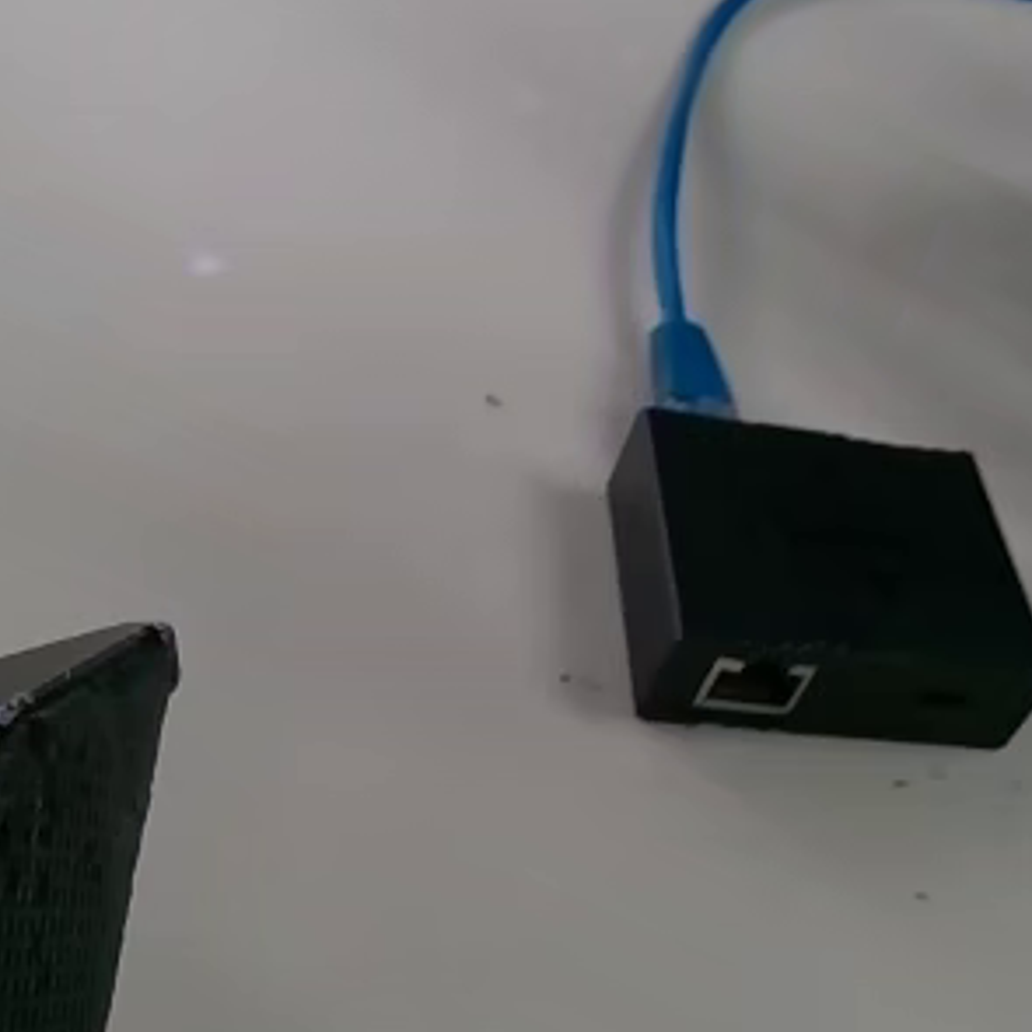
A grasp on the small black box seen at <816, 582> requires a jaw opening of about 55 millimeters.
The scene depth at the small black box seen at <816, 582> is 181 millimeters.
